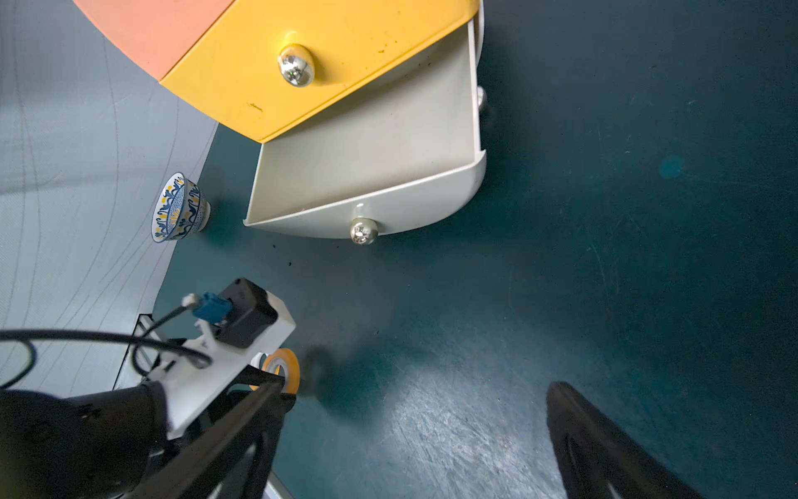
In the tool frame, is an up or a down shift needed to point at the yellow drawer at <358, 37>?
Shift up.
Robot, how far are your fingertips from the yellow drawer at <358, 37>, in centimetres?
approx 19.6 cm
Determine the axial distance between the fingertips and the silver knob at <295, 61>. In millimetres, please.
Roughly 147 mm ahead of the tips.
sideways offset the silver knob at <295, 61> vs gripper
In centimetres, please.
Best guess: 7.6 cm left.
